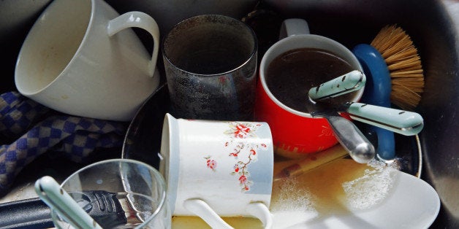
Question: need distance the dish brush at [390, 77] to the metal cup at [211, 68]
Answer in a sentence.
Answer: The real-world distance between the dish brush at [390, 77] and the metal cup at [211, 68] is approximately 15.6 centimeters.

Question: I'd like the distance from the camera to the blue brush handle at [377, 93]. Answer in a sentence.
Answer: The blue brush handle at [377, 93] has a depth from the camera of 61.1 centimeters.

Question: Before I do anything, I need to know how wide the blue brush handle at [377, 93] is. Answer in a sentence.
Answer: From the image, the width of the blue brush handle at [377, 93] is estimated at 2.5 centimeters.

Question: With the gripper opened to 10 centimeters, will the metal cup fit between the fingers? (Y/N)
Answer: Y

